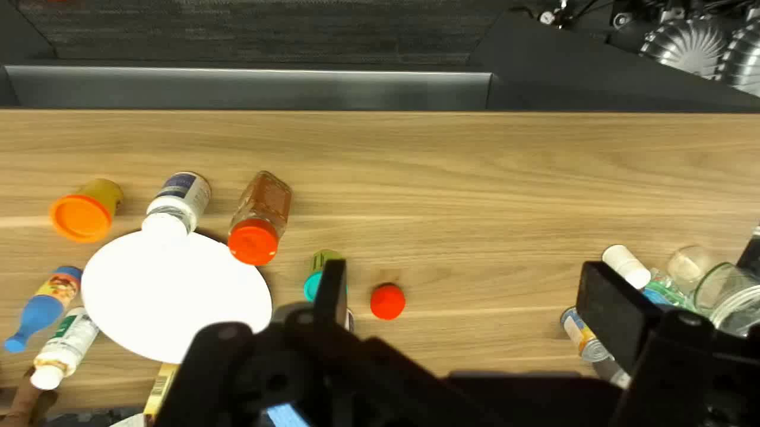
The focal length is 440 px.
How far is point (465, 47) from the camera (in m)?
1.424
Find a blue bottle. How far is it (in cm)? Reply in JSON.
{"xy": [46, 306], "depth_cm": 45.9}
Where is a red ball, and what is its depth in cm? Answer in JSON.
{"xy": [389, 301], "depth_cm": 53.8}
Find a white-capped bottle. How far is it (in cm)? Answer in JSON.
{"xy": [59, 357], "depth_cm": 48.2}
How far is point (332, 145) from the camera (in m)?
0.464
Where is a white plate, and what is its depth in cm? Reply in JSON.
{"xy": [162, 289], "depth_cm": 53.9}
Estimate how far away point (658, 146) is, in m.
0.501
